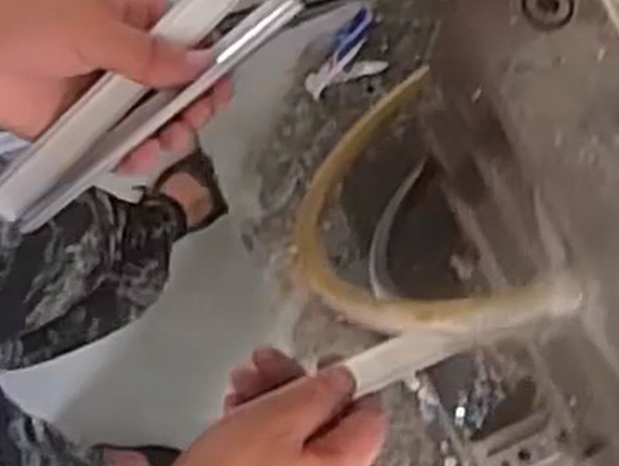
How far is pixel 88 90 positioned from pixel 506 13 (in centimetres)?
21.8

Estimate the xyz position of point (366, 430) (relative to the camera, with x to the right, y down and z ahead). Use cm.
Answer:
(2.7, 9.3, 49.3)

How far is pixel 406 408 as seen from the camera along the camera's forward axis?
57.7 centimetres

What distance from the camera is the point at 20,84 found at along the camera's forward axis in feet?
1.498

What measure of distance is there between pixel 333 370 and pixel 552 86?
229mm

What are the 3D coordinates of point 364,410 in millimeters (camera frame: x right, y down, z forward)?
(27, 86, 505)

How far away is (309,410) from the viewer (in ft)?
1.587

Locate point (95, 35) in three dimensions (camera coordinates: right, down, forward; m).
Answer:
(-0.093, -0.086, 0.451)

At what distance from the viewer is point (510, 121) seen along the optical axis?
0.326m

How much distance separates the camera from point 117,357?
138.6 centimetres

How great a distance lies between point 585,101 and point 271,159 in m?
0.300

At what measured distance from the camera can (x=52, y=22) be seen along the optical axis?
0.445 m

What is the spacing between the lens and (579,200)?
0.323 meters

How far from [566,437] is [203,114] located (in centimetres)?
21.5

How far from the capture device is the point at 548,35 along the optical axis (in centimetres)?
33.1

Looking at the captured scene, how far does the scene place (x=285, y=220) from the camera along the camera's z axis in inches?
23.51
